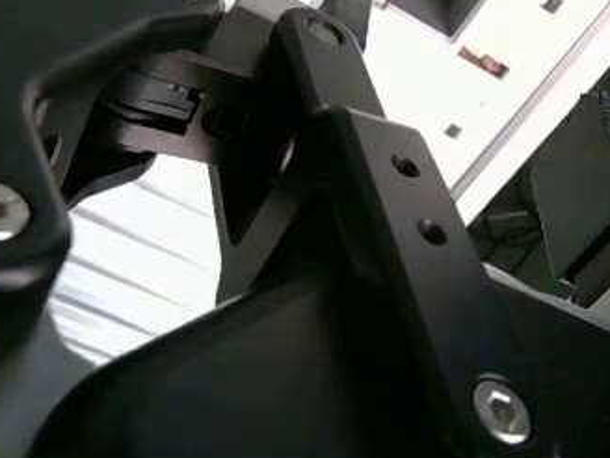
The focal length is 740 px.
Estimate the camera's range to the spot at pixel x=607, y=149. Roughly is fine.
=> Approx. 14 cm
What's the range from the camera to the spot at pixel x=259, y=25? Roughly is fine.
=> Approx. 12 cm
Tell which is farther away: the spot at pixel x=88, y=47 or the spot at pixel x=506, y=259.
=> The spot at pixel x=506, y=259
